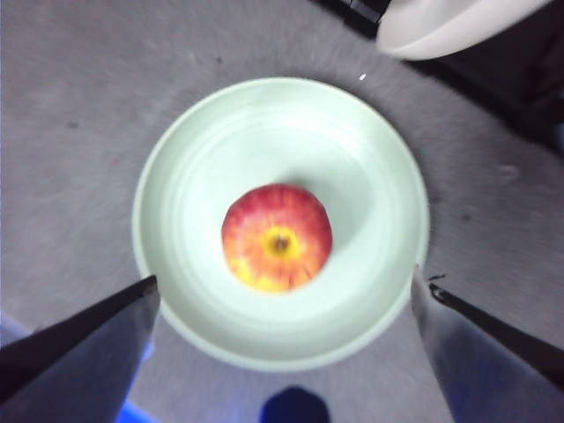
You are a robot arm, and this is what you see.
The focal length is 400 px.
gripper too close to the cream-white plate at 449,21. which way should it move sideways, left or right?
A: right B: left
B
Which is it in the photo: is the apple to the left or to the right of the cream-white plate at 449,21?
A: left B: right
A
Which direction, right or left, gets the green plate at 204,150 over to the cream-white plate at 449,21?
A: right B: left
A
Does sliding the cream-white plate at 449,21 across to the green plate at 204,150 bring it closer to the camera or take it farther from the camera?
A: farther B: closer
A
